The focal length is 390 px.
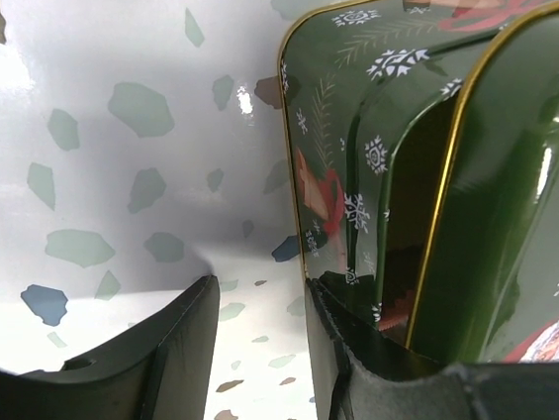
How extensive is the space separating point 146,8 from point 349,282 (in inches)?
3.43

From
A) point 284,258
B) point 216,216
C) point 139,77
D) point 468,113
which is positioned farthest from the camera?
point 284,258

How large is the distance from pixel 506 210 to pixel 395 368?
3.5cm

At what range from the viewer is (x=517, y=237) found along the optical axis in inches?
2.84

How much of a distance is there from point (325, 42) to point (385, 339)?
7.1cm

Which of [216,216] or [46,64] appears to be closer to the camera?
[46,64]

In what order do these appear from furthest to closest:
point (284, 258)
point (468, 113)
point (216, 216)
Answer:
point (284, 258) → point (216, 216) → point (468, 113)

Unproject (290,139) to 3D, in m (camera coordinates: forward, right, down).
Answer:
(0.122, 0.003, -0.022)

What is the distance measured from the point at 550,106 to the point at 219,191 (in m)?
0.091

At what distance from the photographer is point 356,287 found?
107mm

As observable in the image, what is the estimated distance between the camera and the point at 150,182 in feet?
0.381

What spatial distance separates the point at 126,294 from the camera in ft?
0.461

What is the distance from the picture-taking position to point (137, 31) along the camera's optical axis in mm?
91

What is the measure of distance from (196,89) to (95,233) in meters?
0.055

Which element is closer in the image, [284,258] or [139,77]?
[139,77]

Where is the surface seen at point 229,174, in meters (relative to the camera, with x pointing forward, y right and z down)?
(0.124, -0.016, -0.011)

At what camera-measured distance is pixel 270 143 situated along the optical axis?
12.2 centimetres

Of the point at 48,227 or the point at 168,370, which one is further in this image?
the point at 48,227

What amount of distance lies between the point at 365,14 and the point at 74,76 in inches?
2.87

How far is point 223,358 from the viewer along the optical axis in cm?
18.7

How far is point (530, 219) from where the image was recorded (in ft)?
0.230

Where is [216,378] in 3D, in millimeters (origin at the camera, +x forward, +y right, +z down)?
(196, -33, 87)

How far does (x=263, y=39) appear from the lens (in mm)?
102
